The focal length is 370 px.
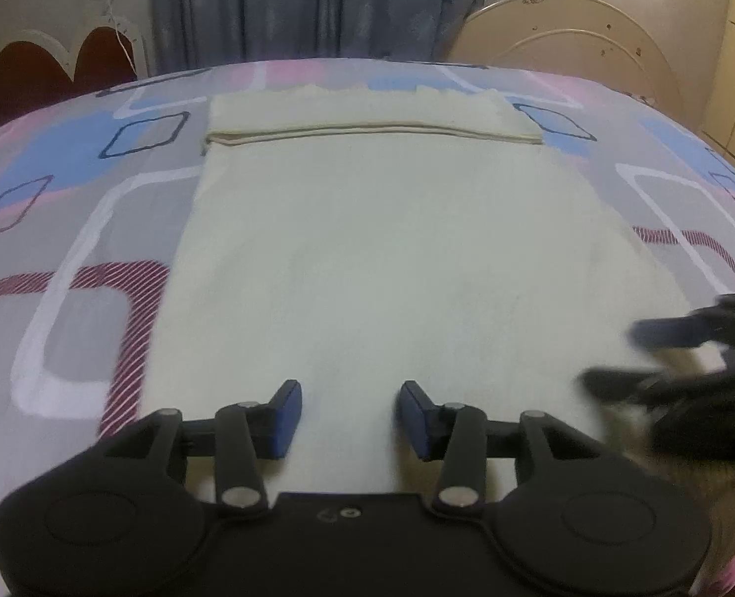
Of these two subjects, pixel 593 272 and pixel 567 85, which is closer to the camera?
pixel 593 272

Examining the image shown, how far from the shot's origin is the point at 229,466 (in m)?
0.070

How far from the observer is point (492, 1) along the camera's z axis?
3.794 feet

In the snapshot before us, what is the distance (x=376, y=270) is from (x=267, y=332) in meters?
0.067

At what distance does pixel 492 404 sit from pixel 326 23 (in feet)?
4.921

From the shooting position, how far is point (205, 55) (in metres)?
1.108

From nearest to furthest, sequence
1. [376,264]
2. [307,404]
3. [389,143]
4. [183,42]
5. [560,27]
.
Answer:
[307,404] < [376,264] < [389,143] < [183,42] < [560,27]

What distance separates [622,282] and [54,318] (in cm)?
35.9

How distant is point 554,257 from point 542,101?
0.452 meters

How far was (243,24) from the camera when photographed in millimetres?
1076

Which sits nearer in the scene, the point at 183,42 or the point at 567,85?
the point at 567,85

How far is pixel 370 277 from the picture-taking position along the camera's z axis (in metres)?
0.194

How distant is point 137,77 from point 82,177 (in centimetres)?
131.4

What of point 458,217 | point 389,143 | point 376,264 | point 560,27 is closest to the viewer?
point 376,264

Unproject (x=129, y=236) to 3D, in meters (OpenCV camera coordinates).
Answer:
(-0.162, -0.043, 0.215)

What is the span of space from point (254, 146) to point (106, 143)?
0.235 m

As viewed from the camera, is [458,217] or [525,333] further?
[458,217]

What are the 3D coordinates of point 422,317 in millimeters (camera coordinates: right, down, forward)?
(26, 9, 178)

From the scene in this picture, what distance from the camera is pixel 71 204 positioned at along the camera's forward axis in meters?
0.245

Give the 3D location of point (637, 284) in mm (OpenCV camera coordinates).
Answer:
(186, -10, 208)

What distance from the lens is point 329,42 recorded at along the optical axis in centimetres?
119.8

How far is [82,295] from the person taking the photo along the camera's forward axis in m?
0.177

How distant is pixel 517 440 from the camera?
0.093 meters
